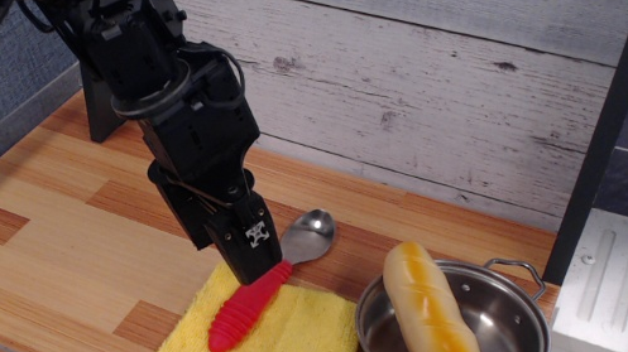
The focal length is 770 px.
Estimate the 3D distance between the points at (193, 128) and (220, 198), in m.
0.04
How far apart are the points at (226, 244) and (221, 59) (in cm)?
8.5
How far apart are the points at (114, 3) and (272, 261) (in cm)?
14.4
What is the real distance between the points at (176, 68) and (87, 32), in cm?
4.3
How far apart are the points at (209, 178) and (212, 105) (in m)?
0.03
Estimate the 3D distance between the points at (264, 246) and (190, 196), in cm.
6.0
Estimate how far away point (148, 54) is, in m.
0.33
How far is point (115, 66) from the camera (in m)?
0.33
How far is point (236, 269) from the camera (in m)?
0.38
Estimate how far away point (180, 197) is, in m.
0.42
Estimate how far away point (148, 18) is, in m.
0.33
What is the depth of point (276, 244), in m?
0.38
